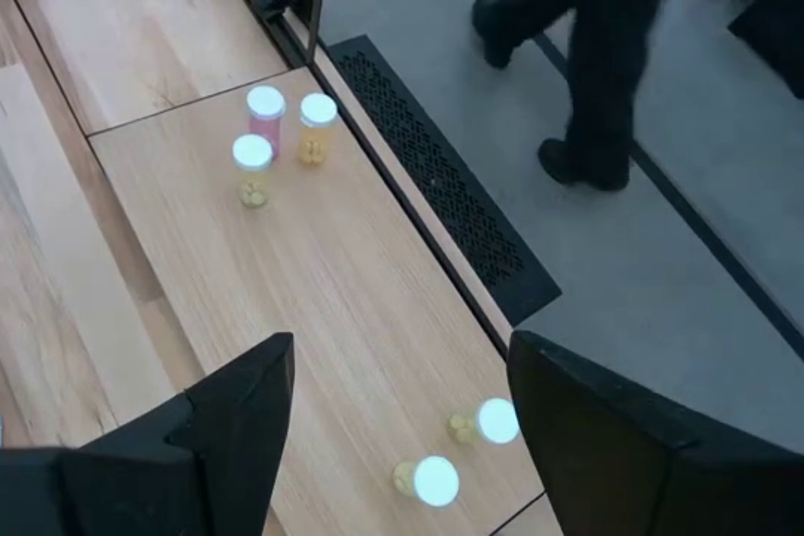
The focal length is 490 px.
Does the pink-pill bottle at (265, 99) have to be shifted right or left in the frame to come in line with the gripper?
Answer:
Right.
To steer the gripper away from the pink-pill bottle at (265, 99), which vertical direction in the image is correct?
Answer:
Down.
